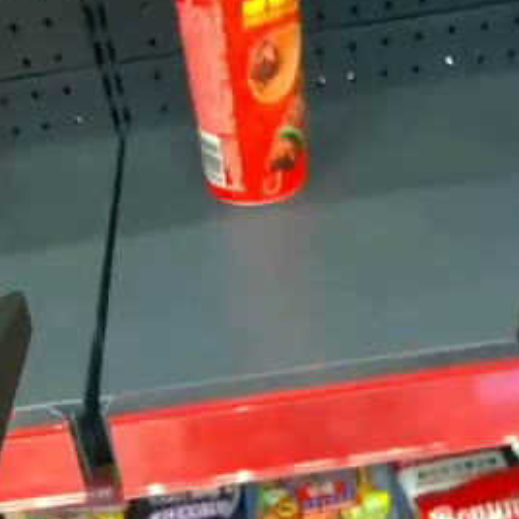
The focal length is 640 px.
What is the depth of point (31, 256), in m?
0.387
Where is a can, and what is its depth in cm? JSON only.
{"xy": [239, 18], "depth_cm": 32.4}
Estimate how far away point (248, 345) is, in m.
0.300
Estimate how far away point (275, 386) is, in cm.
28.3
